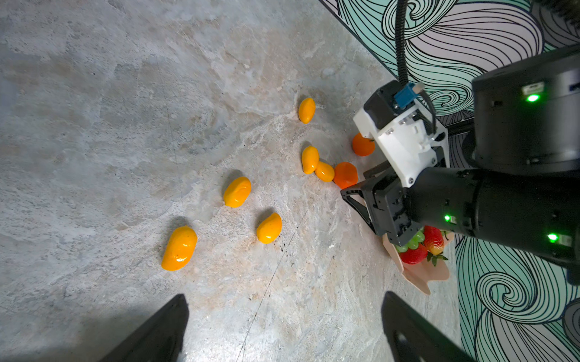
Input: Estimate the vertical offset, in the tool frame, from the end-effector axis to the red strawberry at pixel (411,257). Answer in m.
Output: down by 0.192
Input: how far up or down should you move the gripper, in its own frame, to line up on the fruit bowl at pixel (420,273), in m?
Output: down by 0.228
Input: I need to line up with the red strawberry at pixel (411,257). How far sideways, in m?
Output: right by 0.233
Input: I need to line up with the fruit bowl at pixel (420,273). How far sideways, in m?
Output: right by 0.257
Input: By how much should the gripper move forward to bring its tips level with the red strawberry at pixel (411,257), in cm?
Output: 21.5
